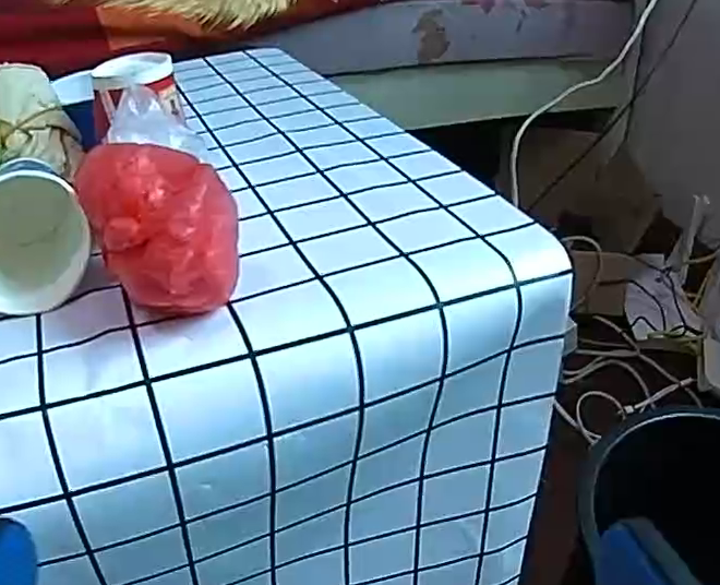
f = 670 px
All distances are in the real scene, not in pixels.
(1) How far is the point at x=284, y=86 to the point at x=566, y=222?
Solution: Approx. 29.6 inches
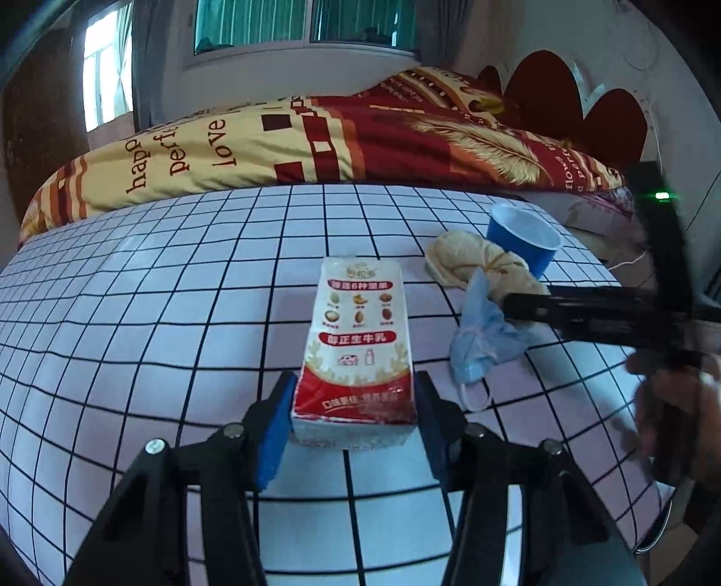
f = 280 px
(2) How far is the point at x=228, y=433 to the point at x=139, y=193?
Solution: Approx. 19.4 inches
